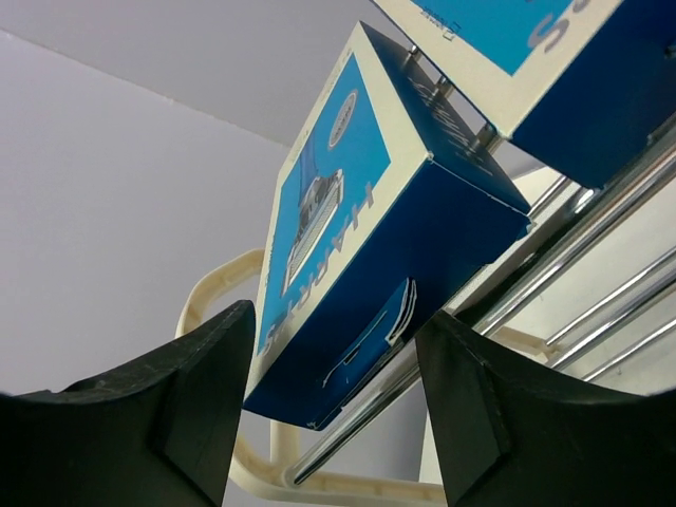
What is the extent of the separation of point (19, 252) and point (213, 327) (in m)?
0.487

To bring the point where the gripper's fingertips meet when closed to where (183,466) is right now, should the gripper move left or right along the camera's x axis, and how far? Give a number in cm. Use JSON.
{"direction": "left", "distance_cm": 2.9}

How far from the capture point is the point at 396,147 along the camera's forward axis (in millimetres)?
110

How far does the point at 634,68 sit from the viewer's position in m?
0.088

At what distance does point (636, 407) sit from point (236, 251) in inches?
22.78

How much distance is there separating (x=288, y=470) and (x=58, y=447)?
0.186m

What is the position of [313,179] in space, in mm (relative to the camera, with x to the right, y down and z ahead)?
(-10, -32, 182)

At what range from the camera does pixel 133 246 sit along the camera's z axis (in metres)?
0.531

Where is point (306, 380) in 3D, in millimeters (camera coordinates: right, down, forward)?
(-9, 41, 133)

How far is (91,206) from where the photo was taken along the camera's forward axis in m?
0.517

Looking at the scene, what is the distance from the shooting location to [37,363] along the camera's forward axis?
1.503 ft

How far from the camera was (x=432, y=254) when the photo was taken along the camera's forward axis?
10.6 cm

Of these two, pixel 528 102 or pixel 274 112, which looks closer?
pixel 528 102

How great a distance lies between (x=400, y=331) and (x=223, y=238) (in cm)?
51.2

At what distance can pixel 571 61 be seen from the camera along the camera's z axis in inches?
3.40

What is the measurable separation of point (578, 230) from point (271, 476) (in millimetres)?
185

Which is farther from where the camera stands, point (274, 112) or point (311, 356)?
point (274, 112)

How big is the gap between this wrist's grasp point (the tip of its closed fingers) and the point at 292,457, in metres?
0.120

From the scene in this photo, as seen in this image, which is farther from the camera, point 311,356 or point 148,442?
point 311,356

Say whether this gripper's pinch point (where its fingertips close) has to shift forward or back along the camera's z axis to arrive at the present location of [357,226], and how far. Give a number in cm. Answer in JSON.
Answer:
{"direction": "back", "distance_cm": 3.6}

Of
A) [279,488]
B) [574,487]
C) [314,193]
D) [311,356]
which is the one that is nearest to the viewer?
[574,487]

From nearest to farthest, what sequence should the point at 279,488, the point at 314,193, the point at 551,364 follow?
the point at 314,193 → the point at 279,488 → the point at 551,364

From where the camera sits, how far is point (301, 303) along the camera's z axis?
0.425ft

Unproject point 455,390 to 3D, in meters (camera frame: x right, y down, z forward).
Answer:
(0.028, 0.033, 0.098)

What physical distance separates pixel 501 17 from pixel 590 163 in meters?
0.048

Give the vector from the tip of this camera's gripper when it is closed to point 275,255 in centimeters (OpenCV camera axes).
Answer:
(-2.5, -1.7, 4.2)

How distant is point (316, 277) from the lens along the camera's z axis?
12.7 cm
